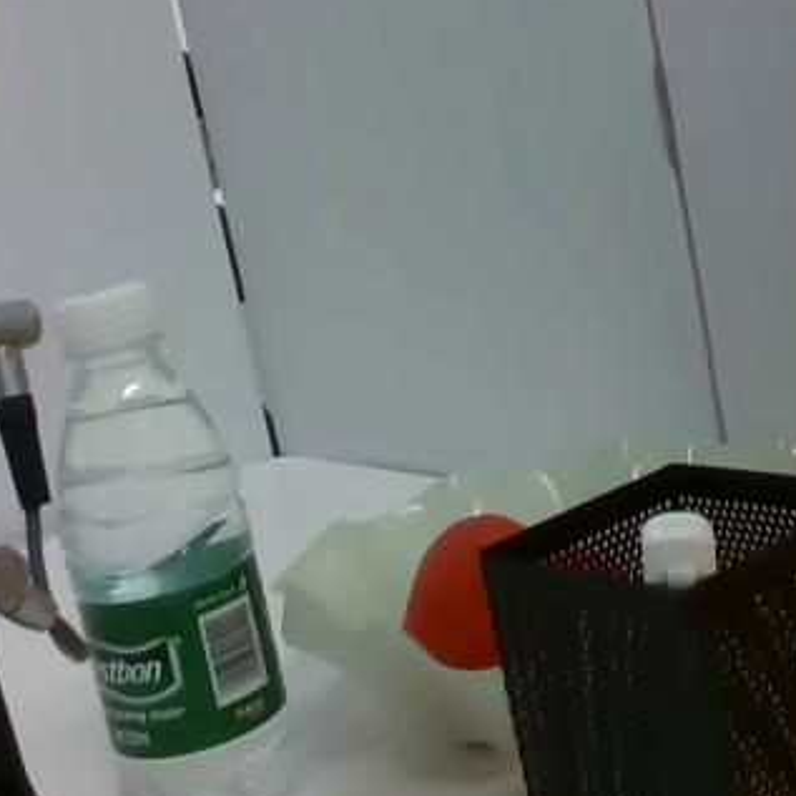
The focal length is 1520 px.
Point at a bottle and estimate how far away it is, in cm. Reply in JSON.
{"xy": [156, 541], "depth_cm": 48.5}
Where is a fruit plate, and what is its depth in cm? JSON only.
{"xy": [347, 586], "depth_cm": 58.4}
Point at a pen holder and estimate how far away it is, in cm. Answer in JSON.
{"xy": [726, 742], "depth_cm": 32.8}
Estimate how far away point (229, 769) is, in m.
0.497
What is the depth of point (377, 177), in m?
0.866
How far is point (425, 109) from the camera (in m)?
0.816
